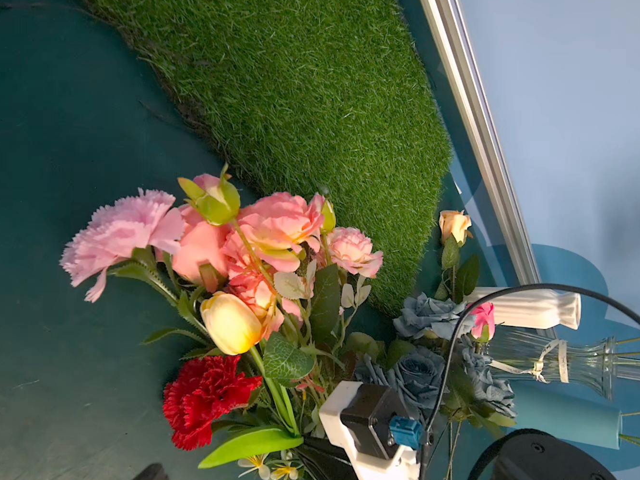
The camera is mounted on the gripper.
**In the picture, if the pink carnation at [349, 244] slid a little to the right, would the sideways gap between the pink carnation at [349, 244] and the red carnation at [208, 390] widen?**
Yes.

**After mirroring the image top-to-bottom, on which side of the gripper, left or right, would the red carnation at [208, 390] sit?**
Left.

